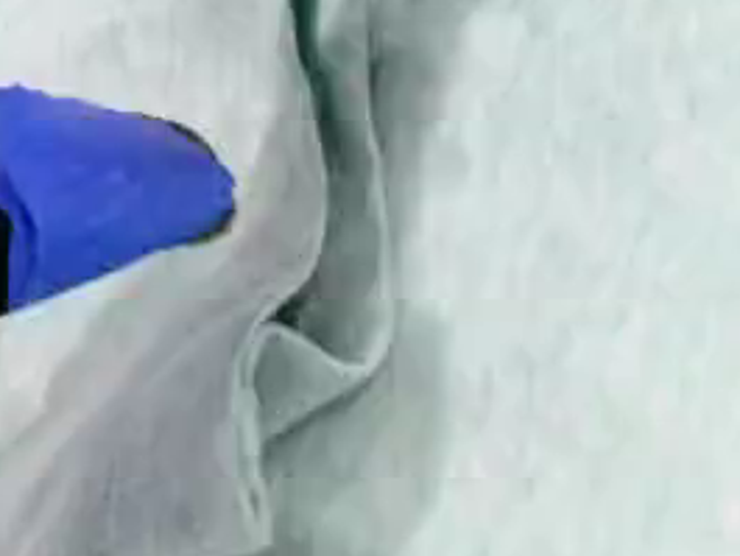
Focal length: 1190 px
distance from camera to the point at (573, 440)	125 mm
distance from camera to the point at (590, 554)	121 mm
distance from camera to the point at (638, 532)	119 mm
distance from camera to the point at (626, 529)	120 mm
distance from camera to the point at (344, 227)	144 mm
